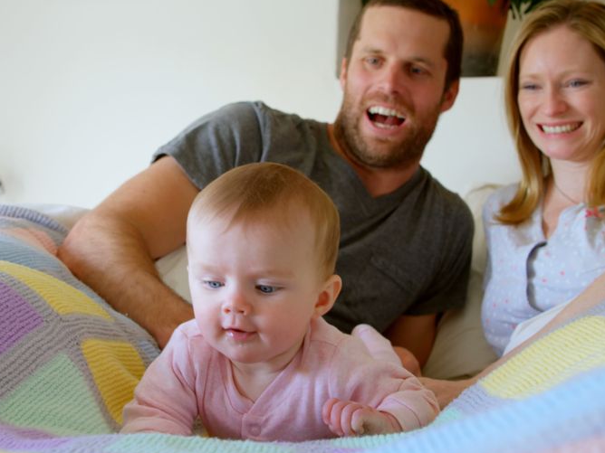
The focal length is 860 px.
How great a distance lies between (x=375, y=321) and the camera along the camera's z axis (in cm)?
157

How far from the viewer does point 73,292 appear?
112cm

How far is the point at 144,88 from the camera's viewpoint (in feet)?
7.99

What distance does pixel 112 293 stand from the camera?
1.32m

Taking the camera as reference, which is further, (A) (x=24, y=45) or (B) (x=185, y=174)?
(A) (x=24, y=45)

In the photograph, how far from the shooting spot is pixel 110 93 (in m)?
2.46

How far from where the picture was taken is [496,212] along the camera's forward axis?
66.0 inches

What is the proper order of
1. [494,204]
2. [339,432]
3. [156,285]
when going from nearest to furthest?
1. [339,432]
2. [156,285]
3. [494,204]

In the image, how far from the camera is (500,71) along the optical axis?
98.6 inches

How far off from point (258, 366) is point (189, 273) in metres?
0.13

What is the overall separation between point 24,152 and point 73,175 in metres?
0.19

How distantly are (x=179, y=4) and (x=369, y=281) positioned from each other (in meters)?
1.20

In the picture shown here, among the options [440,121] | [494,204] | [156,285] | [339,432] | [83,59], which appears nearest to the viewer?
[339,432]

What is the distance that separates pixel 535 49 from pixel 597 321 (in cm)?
80

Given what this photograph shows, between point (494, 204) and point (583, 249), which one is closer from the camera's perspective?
point (583, 249)

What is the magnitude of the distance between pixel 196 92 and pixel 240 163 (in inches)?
34.8

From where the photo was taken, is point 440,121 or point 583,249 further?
point 440,121

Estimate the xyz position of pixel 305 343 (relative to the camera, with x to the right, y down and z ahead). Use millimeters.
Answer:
(3, 126, 929)

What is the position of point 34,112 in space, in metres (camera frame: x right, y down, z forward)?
(-0.79, -0.34, 2.55)

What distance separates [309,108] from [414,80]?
0.60 meters

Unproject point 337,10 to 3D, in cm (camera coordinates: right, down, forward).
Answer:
(9, -57, 226)

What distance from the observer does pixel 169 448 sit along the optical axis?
659mm

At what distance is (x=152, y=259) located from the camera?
1.49 meters
